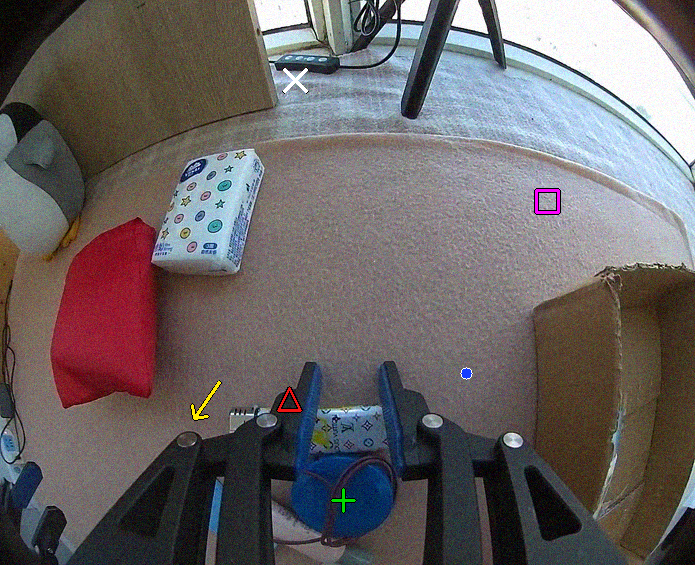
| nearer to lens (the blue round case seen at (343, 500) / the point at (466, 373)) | the blue round case seen at (343, 500) |
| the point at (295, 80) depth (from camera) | 7 in |
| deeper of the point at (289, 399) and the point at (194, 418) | the point at (194, 418) |
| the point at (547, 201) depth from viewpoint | 6 in |
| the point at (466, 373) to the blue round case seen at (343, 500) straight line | 3 in |
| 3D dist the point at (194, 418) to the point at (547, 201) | 10 in |
